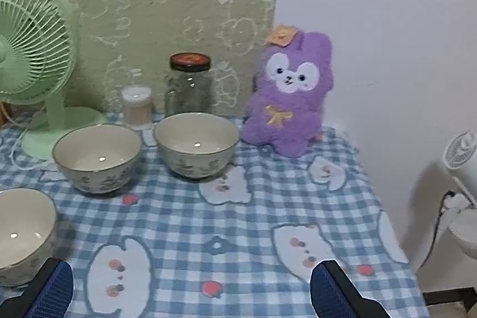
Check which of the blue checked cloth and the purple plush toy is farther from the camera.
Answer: The purple plush toy
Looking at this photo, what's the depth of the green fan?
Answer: 39.8 cm
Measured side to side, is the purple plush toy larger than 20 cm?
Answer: No
